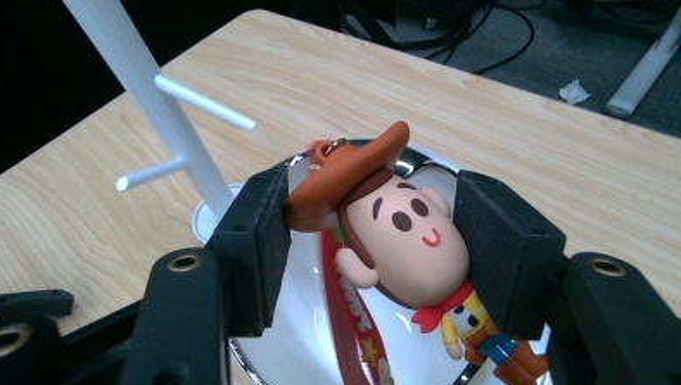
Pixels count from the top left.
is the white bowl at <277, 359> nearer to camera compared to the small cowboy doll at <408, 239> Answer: nope
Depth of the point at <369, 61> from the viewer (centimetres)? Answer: I'd say 40.0 cm.
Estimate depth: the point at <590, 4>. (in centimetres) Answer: About 119.5 cm from the camera.
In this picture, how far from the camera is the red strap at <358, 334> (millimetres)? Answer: Approximately 130 mm.
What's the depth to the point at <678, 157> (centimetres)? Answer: Roughly 27.2 cm.
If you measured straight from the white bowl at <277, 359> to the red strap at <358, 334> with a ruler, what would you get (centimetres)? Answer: Estimated: 7.2 cm.
